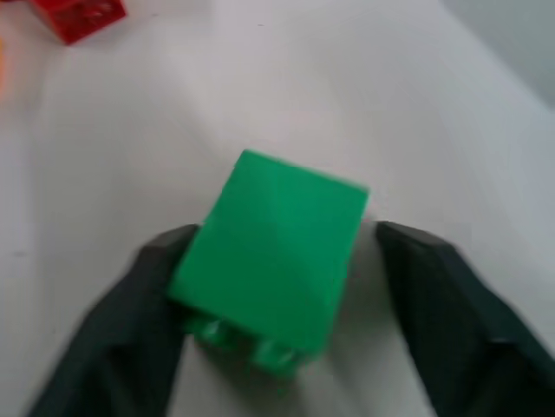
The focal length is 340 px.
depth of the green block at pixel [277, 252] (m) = 0.08
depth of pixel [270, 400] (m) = 0.08
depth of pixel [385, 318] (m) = 0.09
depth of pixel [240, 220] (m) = 0.08
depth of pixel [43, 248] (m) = 0.11
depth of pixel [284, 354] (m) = 0.07
